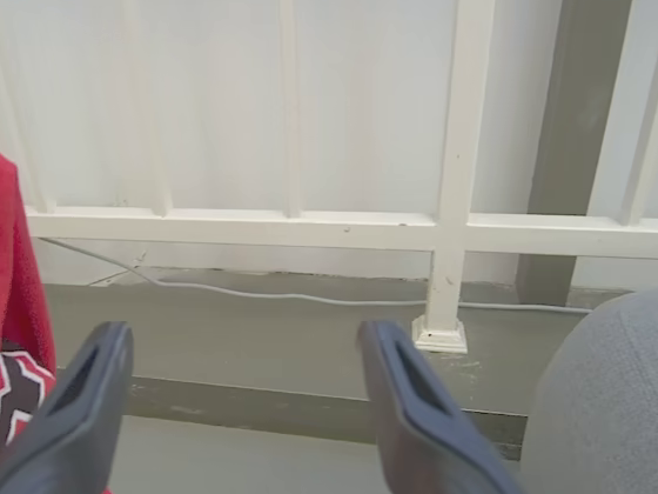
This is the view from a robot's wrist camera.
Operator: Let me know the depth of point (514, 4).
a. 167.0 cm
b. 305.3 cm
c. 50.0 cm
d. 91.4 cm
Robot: d
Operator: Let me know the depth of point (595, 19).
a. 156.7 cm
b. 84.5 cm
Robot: b
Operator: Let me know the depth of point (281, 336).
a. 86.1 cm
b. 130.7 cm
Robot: a
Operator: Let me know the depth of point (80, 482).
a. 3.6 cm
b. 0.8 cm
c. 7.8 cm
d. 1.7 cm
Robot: c
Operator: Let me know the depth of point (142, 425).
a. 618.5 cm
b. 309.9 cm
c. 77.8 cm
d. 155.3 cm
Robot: c
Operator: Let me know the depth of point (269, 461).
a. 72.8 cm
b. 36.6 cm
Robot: a
